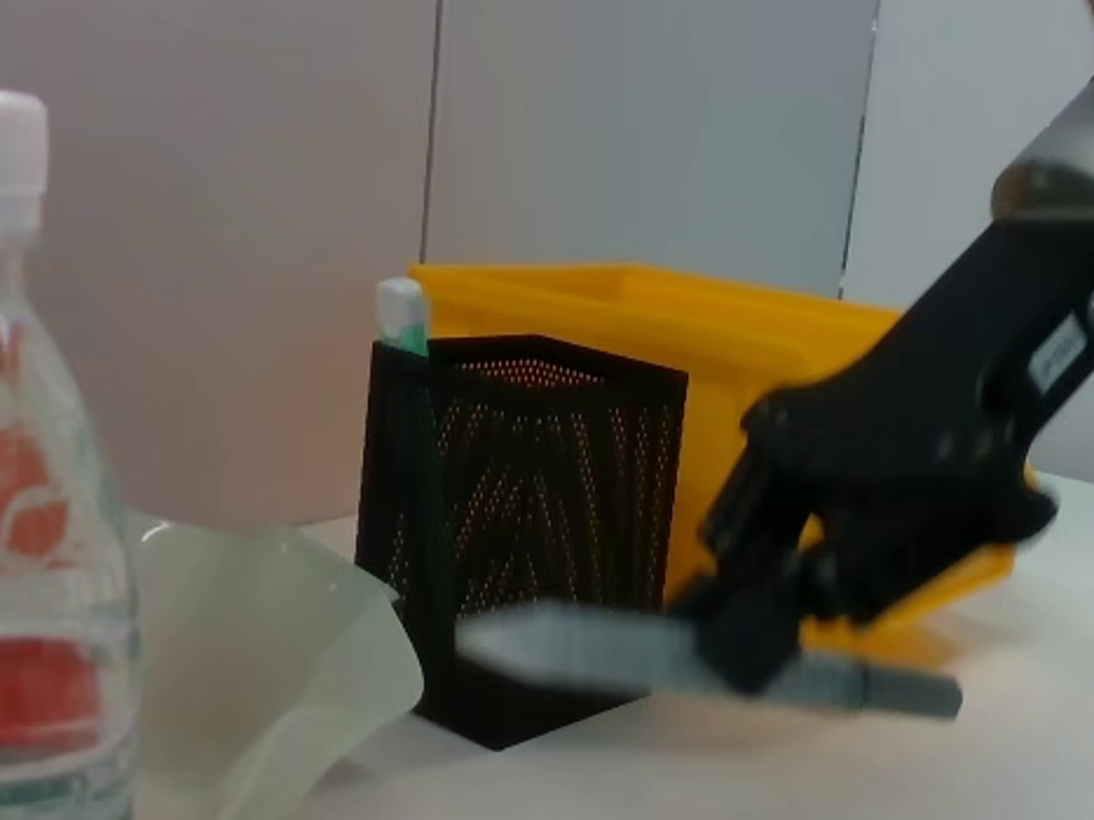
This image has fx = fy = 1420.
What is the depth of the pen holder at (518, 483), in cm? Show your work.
Physical span ~ 9.6 cm
Opposite edges: (359, 529), (665, 554)
Span in the image = sqrt((665 - 359)**2 + (554 - 529)**2) = 307 px
Distance = focal length * physical span / span in the image = 1420 * 9.6 / 307 = 44.4 cm
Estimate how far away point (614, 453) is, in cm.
43.2
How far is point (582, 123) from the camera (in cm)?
72.7
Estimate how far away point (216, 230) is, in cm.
55.7
